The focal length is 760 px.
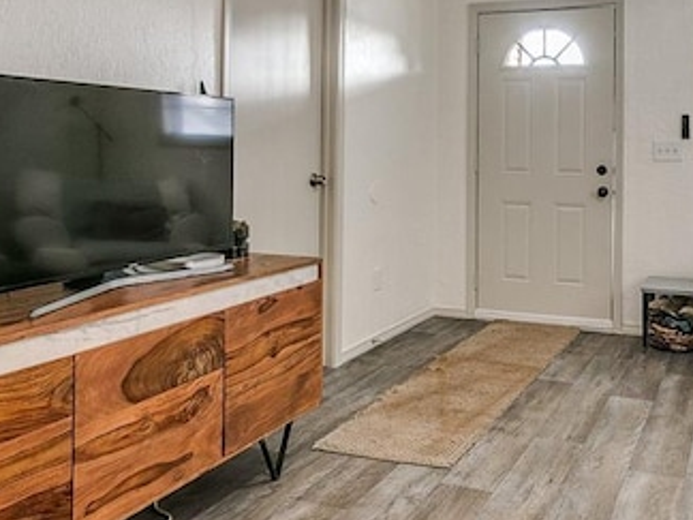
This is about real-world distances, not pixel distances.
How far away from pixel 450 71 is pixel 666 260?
1.96 meters

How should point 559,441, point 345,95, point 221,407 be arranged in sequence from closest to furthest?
point 221,407, point 559,441, point 345,95

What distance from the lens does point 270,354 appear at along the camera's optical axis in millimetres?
2711

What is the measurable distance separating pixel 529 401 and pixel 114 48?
7.65 feet

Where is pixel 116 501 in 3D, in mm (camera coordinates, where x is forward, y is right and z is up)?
(2167, -574, -614)

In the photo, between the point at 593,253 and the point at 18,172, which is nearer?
the point at 18,172

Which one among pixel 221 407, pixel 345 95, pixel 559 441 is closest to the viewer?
pixel 221 407

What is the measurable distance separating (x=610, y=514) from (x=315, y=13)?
9.37 feet

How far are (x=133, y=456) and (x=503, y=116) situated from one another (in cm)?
359

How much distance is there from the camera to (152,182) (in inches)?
97.3

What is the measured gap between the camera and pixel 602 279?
485 cm

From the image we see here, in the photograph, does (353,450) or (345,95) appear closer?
(353,450)

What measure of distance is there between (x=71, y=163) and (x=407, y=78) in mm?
3031

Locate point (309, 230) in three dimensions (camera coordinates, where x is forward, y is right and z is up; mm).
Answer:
(4131, -183, 168)

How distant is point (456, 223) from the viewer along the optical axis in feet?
17.4

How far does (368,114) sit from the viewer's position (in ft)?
14.5

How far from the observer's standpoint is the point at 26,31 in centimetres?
252

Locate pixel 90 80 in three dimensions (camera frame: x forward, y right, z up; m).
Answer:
(2.73, -0.86, 0.63)

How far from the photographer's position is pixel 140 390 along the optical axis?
2.21 m

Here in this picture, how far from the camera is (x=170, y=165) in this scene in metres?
2.52

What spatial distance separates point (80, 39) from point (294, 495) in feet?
5.62

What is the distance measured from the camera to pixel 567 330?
485cm

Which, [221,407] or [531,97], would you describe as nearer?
[221,407]
